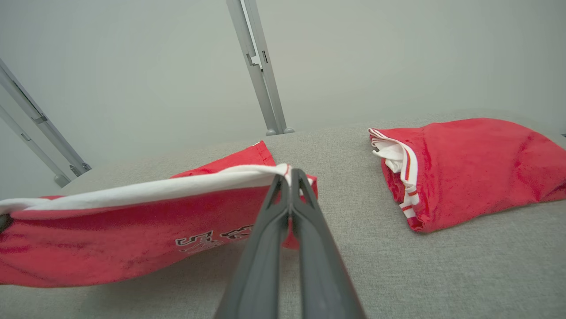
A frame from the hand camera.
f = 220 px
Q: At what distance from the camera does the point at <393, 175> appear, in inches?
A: Approximately 10.7 inches
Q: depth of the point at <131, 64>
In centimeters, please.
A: Approximately 74.2 centimeters
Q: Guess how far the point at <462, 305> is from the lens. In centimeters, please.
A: Approximately 16.3 centimeters
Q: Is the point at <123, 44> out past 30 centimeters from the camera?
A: Yes
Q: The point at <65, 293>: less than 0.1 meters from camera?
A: No
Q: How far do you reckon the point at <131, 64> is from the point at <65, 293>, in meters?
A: Approximately 0.742 meters
